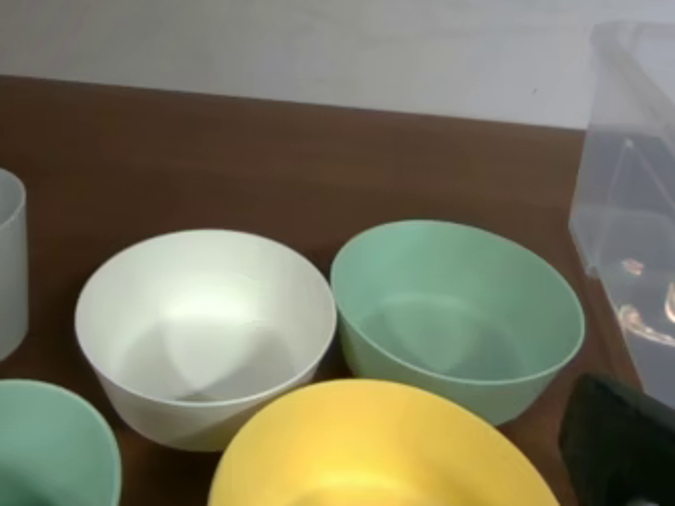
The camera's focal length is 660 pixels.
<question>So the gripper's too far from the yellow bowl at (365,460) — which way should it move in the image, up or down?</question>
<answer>down</answer>
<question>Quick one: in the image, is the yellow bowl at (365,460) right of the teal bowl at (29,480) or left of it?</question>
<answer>right</answer>
